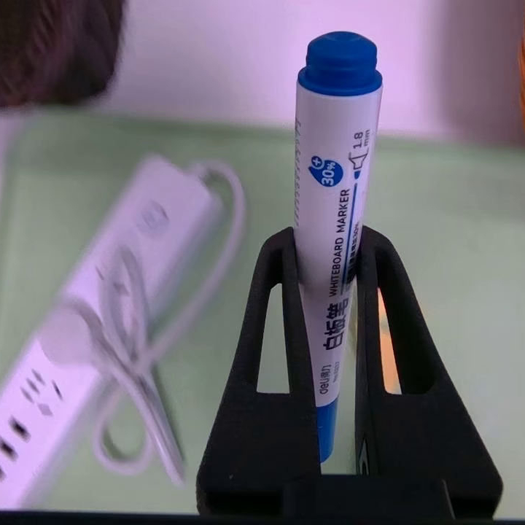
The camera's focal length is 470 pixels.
What's the actual width across the blue cap at (339, 74) in centimeters? Digits only. Answer: 1.2
